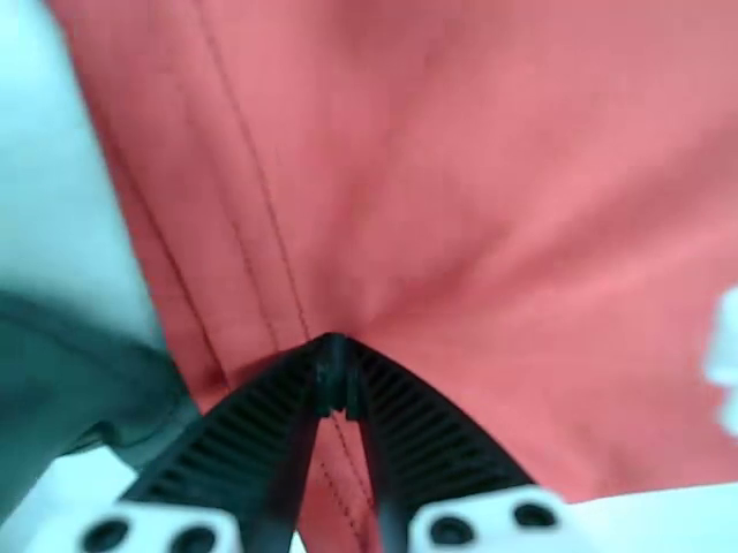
the surface at (358, 115) depth value (meters): 0.107
the surface at (85, 290) depth value (meters): 0.114
the surface at (317, 222) depth value (meters): 0.116
the surface at (698, 376) depth value (meters): 0.139
the surface at (599, 310) depth value (meters): 0.130
the surface at (580, 119) depth value (meters): 0.109
camera depth of the surface at (503, 414) (meters): 0.142
